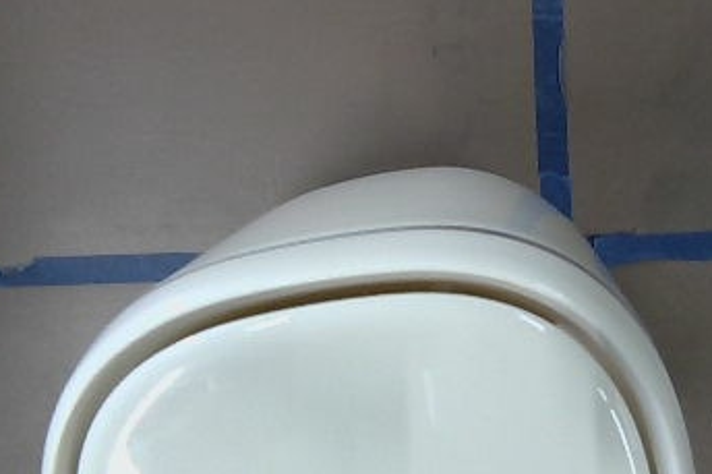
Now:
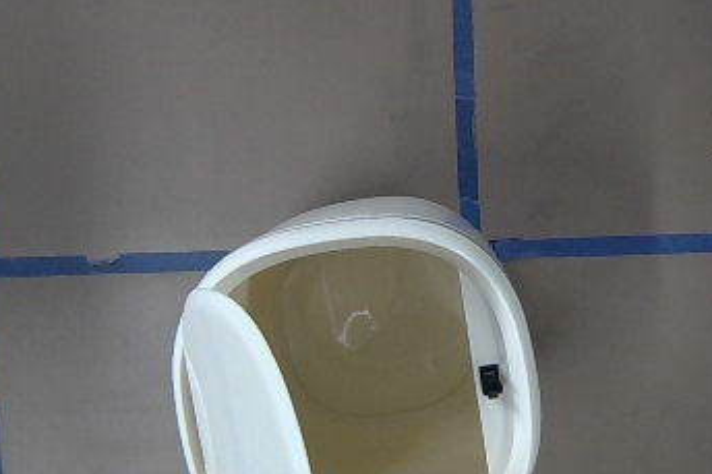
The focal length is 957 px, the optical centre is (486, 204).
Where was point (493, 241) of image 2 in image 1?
[592, 236]
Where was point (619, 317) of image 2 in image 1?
out of view
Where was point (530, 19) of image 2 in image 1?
out of view
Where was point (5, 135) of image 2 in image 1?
out of view
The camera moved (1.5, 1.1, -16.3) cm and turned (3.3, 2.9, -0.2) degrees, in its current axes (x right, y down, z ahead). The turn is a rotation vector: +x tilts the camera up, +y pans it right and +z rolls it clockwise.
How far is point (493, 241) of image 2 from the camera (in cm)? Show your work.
Match in image 1: (592, 236)
Lens distortion: small
With the camera's turn undone = (592, 236) rotated by (-3.3, -2.9, 0.2) degrees = (543, 291)
Parallax in x = 543 - 493 = 50 px
Pixels from centre = 543 - 486 = 57 px
Depth = (focal length * move right - pixels from centre * move ahead) / parallax = (957 * 1.5 - 57 * (-16.3)) / 50 = (1435.5 - (-929.1)) / 50 = 2364.6 / 50 = 47.3 cm
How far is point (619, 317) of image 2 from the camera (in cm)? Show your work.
Match in image 1: out of view, so can't triangulate
Estimated depth ~ 48.3 cm
